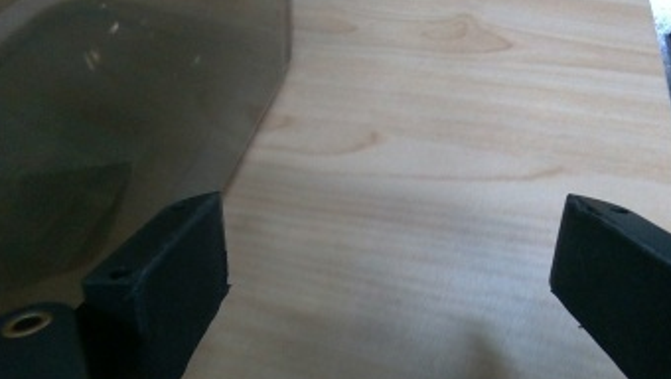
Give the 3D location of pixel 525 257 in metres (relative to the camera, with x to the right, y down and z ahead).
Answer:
(0.058, 0.021, 0.129)

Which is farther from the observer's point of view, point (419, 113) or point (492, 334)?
point (419, 113)

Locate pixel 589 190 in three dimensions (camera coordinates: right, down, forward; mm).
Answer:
(85, 0, 141)

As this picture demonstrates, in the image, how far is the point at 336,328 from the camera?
0.12m

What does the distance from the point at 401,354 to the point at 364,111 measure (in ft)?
0.29

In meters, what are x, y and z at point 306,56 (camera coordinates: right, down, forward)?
(-0.012, -0.056, 0.180)

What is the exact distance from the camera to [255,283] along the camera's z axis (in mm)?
127

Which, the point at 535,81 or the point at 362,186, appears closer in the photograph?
the point at 362,186

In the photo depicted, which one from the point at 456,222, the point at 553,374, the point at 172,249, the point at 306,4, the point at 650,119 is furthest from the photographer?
the point at 306,4

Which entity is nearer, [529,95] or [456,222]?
[456,222]

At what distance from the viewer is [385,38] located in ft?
0.61

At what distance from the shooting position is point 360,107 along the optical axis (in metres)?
0.16

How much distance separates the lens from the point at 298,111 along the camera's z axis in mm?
164

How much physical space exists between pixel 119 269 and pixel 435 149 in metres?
0.11

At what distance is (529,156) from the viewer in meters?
0.15

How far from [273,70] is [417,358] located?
122 millimetres

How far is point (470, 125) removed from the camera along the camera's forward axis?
0.519 ft

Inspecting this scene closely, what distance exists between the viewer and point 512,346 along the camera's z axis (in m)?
0.12

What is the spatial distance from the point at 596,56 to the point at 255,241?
0.518 ft

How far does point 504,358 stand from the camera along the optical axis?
114 millimetres

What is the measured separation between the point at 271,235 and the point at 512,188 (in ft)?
0.27

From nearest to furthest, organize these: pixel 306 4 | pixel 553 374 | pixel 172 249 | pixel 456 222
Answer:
1. pixel 172 249
2. pixel 553 374
3. pixel 456 222
4. pixel 306 4

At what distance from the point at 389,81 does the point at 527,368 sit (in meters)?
0.11
